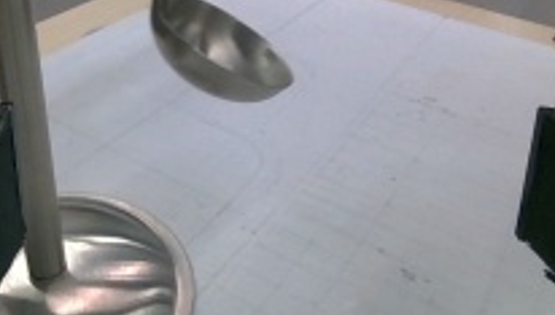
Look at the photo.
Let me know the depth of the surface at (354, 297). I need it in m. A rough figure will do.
Somewhere near 0.32 meters.
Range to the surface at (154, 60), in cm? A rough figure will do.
Approximately 50 centimeters.
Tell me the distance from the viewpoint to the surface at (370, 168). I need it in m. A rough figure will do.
Looks like 0.41 meters.
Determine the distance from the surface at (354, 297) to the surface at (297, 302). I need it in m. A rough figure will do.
Estimated: 0.03 meters.
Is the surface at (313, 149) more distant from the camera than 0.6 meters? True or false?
false
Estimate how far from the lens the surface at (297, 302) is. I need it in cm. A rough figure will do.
Around 31 centimeters.
